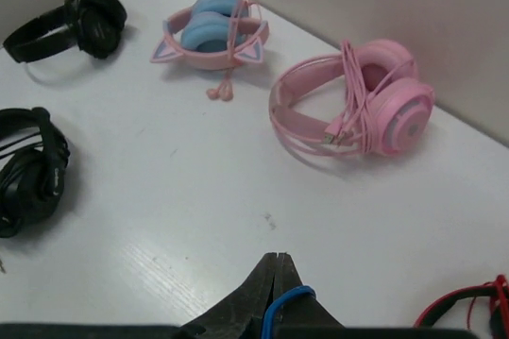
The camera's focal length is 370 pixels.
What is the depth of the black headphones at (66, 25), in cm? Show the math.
Physical span ≈ 16.6 cm
Edge pixels: (19, 28), (124, 23)
Span in pixels = √((124 - 19)² + (28 - 23)²) = 105 px
Depth = focal length × physical span / span in pixels = 370 × 16.6 / 105 = 58.5 cm
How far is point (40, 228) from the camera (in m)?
0.475
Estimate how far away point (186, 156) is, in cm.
52.4
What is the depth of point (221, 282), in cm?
45.1
